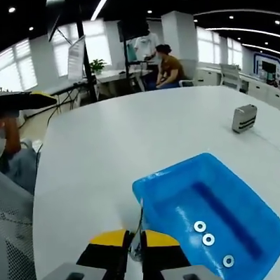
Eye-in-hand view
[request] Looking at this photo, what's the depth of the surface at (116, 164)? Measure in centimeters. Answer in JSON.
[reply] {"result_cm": 26.8}
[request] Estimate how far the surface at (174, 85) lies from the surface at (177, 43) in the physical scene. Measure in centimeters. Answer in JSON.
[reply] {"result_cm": 205.3}
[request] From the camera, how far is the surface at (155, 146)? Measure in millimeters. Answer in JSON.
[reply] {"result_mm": 311}
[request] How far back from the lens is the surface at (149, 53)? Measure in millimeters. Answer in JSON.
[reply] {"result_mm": 2122}
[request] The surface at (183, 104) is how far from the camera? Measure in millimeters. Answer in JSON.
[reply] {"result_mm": 548}
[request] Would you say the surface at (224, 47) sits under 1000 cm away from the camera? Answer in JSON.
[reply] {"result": true}
